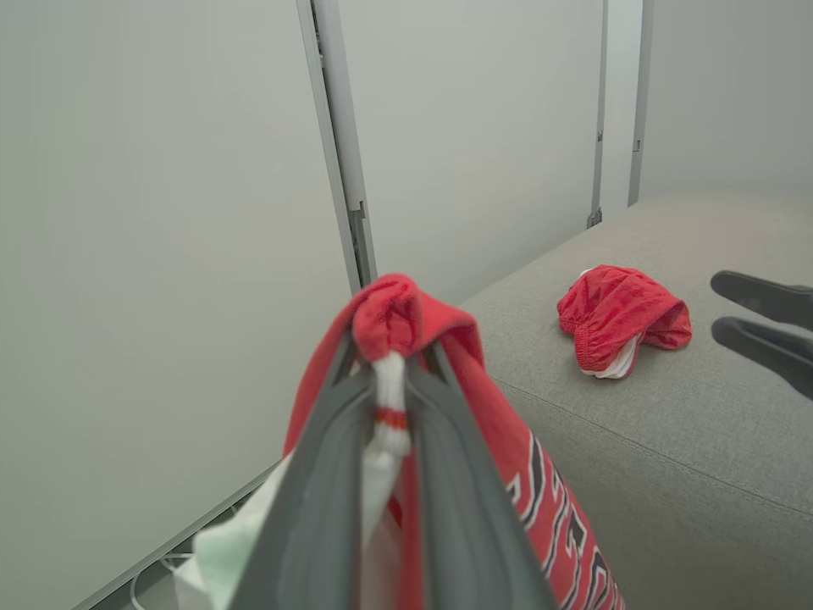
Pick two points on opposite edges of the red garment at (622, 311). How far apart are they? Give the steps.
Real size: about 13.1 cm
Endpoints: (561, 329), (675, 296)
Size in pixels = sqrt((675 - 561)^2 + (329 - 296)^2) = 119 px
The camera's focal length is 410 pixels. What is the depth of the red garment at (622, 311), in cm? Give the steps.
Distance from the camera = focal length * real size / size in pixels = 410 * 13.1 / 119 = 45.1 cm
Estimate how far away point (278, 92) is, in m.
0.631
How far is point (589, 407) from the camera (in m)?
0.438
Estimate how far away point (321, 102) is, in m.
0.689
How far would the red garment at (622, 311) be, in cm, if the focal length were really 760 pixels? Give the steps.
Distance from the camera = focal length * real size / size in pixels = 760 * 13.1 / 119 = 83.7 cm
